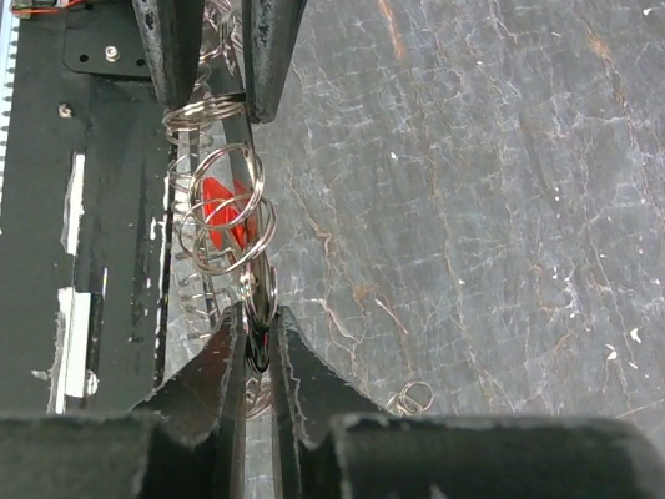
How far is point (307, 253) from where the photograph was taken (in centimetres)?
38.8

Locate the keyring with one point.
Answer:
[218, 223]

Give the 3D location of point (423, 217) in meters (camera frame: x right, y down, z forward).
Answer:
(0.066, -0.023, 0.411)

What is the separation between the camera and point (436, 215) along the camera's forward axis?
413mm

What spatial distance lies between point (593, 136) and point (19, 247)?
0.438 meters

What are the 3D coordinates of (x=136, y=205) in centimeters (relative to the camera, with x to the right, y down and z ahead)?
(-13.7, -3.1, 36.4)

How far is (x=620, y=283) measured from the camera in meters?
0.438

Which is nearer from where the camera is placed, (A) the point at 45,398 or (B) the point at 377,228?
(A) the point at 45,398

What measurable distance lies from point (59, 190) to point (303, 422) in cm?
34.0

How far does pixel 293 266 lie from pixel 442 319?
4.52 inches

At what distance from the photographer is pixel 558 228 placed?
1.422 ft

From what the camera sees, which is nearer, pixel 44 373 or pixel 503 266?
pixel 44 373

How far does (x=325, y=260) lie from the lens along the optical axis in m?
0.390

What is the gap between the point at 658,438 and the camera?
0.426 metres

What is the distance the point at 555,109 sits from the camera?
1.470 ft

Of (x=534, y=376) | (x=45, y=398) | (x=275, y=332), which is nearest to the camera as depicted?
(x=275, y=332)

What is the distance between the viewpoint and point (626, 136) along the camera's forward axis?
0.458 metres

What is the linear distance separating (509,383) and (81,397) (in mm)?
301
